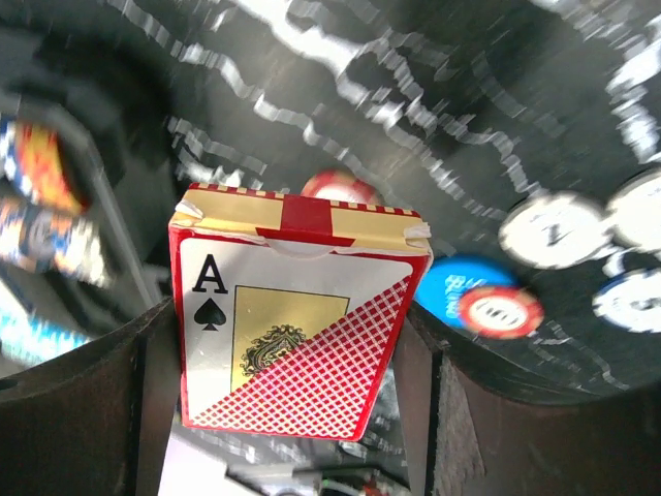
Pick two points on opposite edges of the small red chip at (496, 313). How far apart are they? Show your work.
Real span ≈ 4.0 cm
Endpoints: (459, 313), (543, 313)
Span in the image = 543 - 459 = 84 px
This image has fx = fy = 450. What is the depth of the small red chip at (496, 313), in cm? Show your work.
Distance from the camera = focal length × real span / span in the image = 450 × 4.0 / 84 = 21.4 cm
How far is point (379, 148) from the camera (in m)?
0.188
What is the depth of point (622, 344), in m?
0.221
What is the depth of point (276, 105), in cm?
19.0
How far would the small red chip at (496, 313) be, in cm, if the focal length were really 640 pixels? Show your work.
Distance from the camera = focal length × real span / span in the image = 640 × 4.0 / 84 = 30.5 cm
